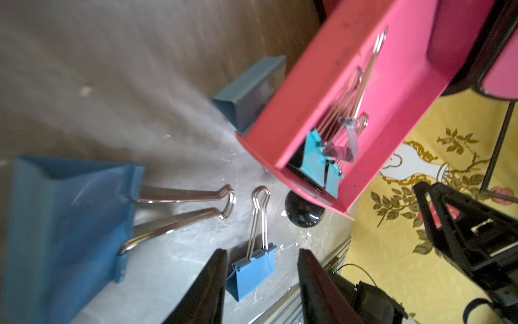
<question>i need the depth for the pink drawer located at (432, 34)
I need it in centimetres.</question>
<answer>16.8 centimetres.</answer>
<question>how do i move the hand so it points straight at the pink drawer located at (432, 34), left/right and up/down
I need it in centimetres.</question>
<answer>16.1 centimetres right; 10.8 centimetres up.</answer>
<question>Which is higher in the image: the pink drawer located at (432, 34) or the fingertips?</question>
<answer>The pink drawer located at (432, 34).</answer>
